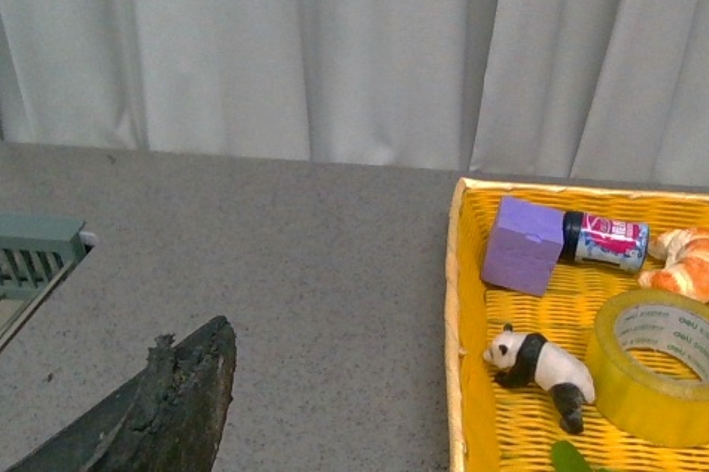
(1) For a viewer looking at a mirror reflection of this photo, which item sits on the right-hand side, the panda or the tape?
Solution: the panda
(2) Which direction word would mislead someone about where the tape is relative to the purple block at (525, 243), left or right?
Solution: left
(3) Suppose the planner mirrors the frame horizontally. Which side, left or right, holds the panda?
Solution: left
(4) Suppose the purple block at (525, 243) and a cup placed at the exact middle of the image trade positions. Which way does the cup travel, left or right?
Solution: right
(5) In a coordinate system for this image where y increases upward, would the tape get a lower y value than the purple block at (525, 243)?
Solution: yes
